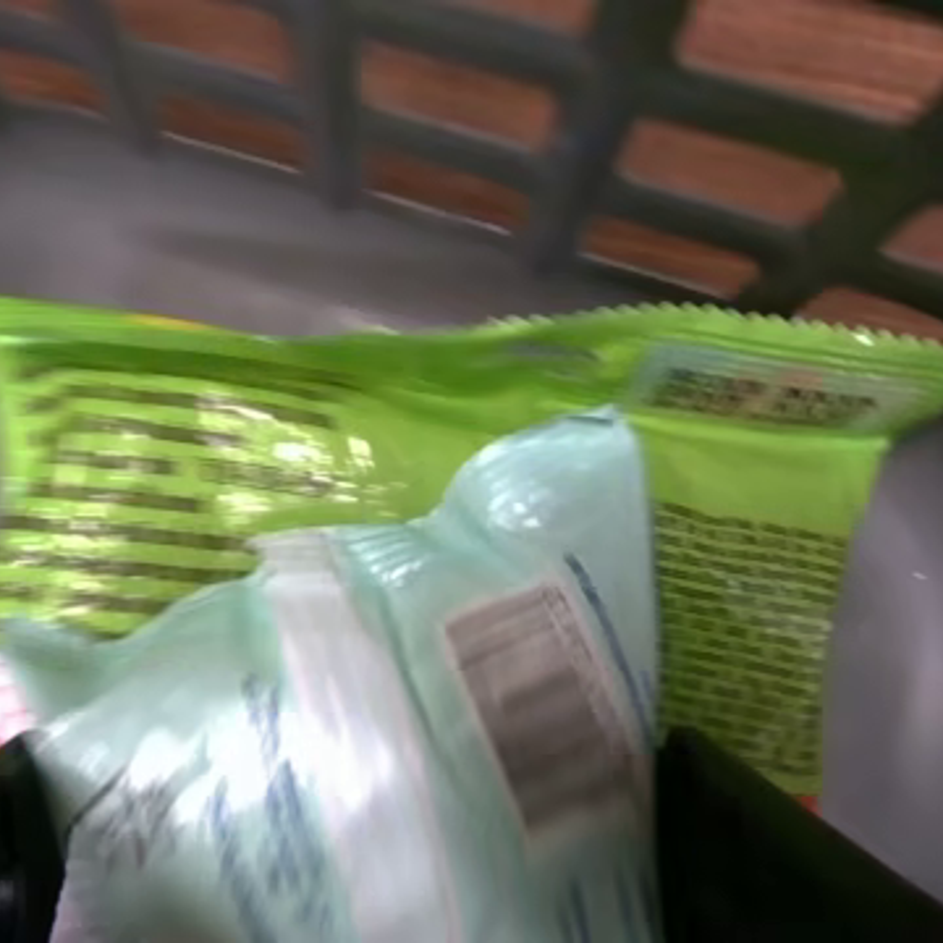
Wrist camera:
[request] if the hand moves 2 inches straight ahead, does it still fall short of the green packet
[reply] no
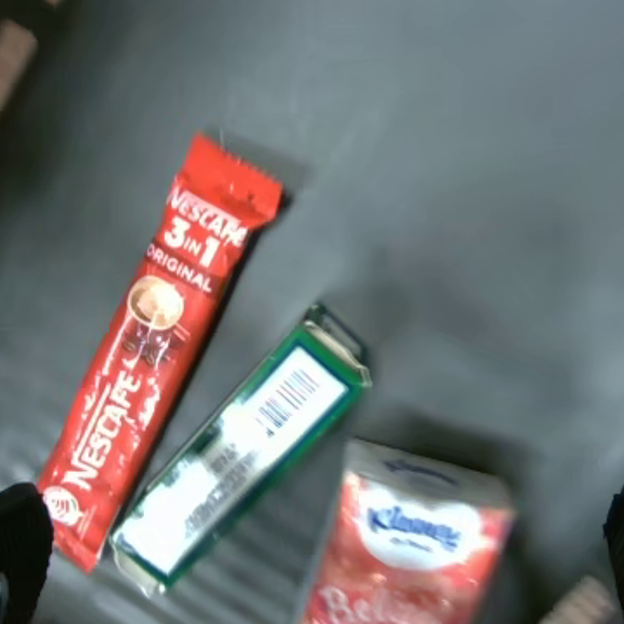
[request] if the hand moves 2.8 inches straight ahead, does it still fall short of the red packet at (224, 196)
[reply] yes
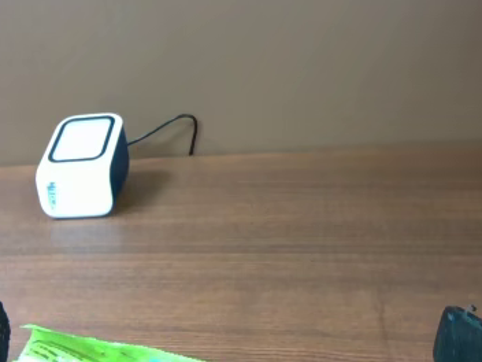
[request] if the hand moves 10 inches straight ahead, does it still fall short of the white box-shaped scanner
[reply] yes
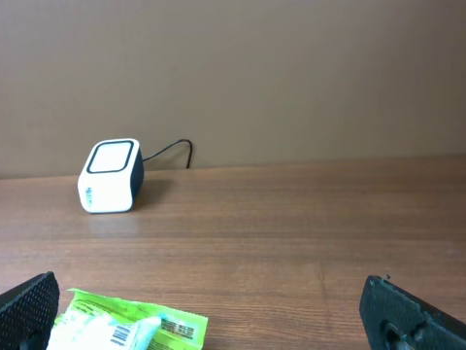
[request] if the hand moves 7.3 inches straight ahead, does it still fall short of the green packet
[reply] no
